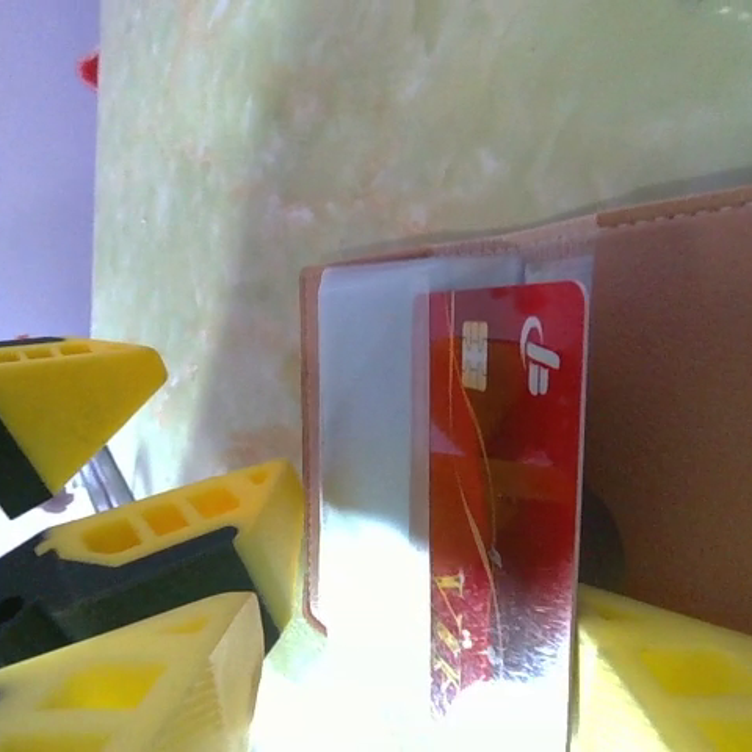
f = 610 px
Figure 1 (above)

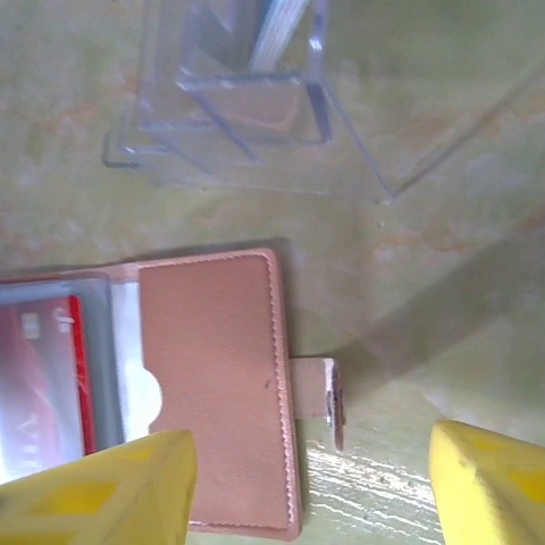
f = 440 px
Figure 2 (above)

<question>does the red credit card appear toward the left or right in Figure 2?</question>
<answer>left</answer>
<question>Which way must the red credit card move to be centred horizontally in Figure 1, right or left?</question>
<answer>left</answer>
